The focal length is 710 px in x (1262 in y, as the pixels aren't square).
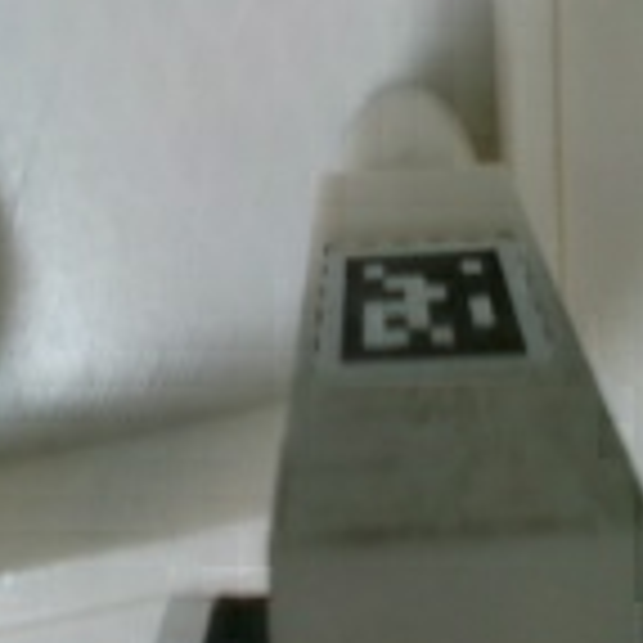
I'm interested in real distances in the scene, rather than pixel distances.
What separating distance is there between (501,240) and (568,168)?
30mm

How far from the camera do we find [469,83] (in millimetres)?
136

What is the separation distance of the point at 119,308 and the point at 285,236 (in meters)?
0.04

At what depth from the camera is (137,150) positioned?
14.6cm

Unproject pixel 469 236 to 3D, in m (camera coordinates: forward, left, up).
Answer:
(0.092, -0.020, 0.006)

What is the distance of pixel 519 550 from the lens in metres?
0.06

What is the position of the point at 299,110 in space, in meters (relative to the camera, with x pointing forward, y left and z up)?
(0.141, 0.004, 0.024)

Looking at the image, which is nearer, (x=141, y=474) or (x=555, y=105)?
(x=555, y=105)

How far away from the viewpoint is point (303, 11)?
0.448 ft

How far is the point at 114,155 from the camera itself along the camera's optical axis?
0.15 meters

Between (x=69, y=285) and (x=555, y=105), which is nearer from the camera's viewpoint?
(x=555, y=105)

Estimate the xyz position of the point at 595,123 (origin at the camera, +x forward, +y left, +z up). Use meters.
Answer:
(0.112, -0.045, 0.018)

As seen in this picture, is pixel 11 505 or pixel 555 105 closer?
pixel 555 105

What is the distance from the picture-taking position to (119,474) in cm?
15.4

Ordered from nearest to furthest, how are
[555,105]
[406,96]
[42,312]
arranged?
[555,105]
[406,96]
[42,312]

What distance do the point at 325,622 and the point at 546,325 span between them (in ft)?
0.11

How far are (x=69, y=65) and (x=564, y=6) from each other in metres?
0.09

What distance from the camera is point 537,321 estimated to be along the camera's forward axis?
0.255 ft

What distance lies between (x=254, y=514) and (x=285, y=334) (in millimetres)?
26

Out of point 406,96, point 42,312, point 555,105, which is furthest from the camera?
point 42,312

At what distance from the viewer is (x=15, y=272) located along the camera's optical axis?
0.506 feet

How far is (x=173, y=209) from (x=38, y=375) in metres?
0.04

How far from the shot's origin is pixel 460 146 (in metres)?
0.13
